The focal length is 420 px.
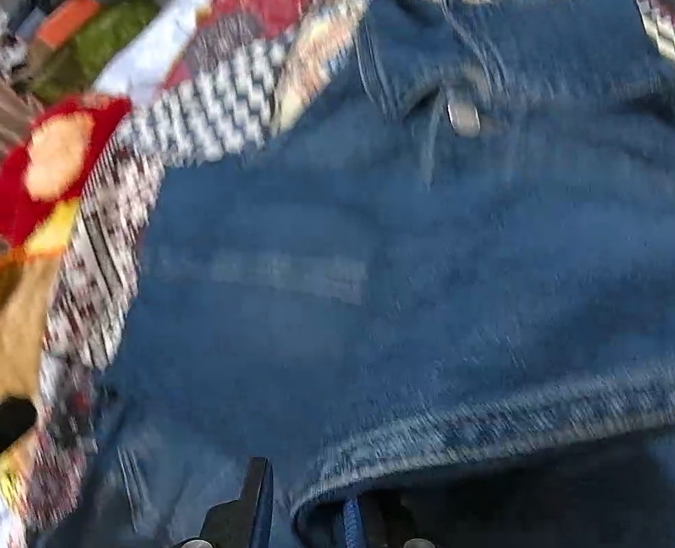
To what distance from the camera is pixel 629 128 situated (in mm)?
175

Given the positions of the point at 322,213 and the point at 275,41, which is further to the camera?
the point at 275,41

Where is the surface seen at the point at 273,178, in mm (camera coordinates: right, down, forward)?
(-41, -63, 272)

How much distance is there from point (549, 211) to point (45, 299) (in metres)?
0.409

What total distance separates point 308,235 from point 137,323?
0.563 ft

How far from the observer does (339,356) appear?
0.187 meters

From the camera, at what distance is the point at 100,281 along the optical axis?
35.8 cm

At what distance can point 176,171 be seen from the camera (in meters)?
0.351

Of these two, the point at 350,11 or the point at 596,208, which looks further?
the point at 350,11

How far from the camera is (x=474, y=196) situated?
0.199 meters

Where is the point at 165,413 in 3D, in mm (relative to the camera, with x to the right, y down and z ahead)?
(-112, 88, 246)

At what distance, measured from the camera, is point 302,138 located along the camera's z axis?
0.278m

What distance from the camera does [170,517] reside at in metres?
0.186

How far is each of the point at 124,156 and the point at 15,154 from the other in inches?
14.84

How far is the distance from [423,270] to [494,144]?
8.1 centimetres

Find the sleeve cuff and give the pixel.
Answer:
[508, 437]

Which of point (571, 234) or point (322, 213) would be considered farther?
point (322, 213)

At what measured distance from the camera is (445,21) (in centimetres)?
22.2
